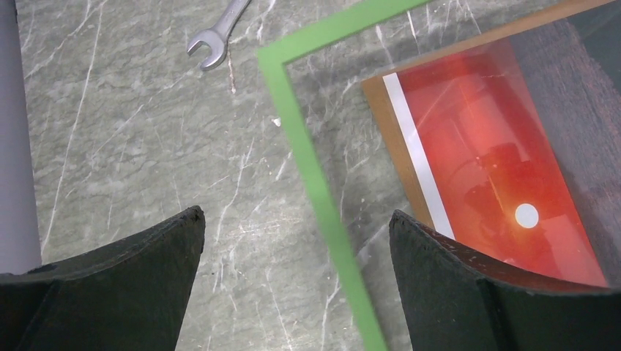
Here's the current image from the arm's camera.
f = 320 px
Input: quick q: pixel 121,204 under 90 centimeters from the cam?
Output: yes
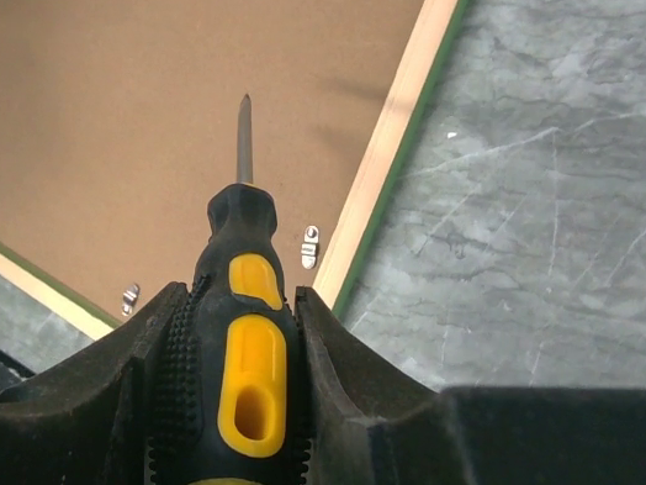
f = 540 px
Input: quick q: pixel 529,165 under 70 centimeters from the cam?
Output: yes
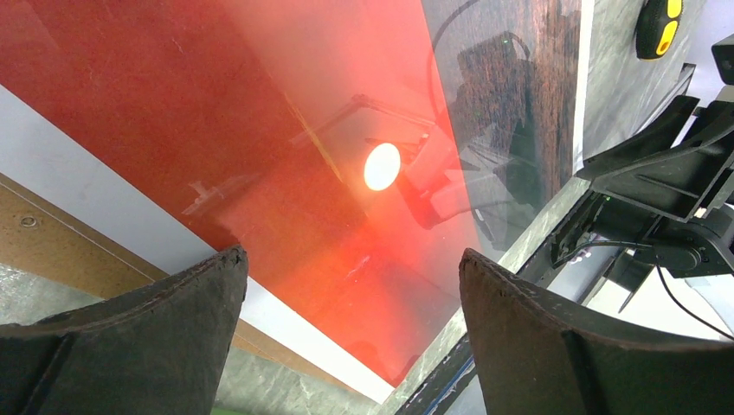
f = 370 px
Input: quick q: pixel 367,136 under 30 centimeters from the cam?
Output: yes
